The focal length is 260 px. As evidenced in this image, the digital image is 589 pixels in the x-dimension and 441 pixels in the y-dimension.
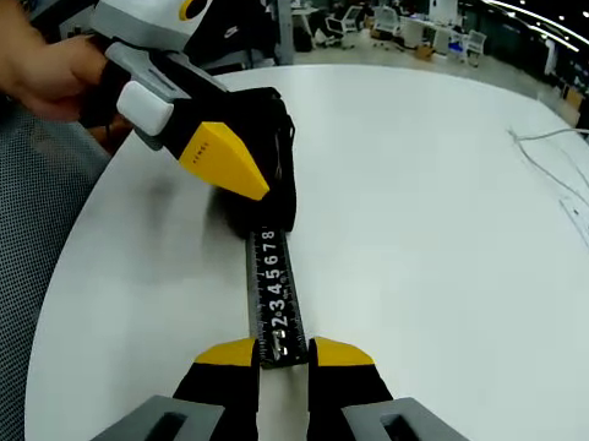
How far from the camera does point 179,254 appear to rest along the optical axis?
0.17 metres

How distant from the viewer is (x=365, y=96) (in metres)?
0.33

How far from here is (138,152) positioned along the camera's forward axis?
26.4 cm

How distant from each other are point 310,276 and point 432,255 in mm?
90

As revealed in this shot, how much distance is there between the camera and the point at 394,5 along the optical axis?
11.111 feet

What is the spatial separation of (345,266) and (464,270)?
9.1 cm

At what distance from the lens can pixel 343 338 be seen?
13.4 centimetres

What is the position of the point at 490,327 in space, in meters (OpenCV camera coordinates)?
(0.133, 0.074, 0.127)

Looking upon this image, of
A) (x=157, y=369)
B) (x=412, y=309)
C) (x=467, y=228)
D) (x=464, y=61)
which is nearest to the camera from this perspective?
(x=157, y=369)

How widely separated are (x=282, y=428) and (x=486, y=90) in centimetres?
70.3

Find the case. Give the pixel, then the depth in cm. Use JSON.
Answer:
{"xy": [263, 161], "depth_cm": 14.9}

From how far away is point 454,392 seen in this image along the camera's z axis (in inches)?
4.13

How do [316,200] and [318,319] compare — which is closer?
[318,319]

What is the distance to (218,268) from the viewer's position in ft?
0.54

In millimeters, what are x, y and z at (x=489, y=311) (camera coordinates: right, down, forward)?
(135, 64, 135)

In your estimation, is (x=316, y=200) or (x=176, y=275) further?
(x=316, y=200)

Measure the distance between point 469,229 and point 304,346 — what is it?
163 mm

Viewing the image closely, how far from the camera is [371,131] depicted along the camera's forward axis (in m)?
0.27
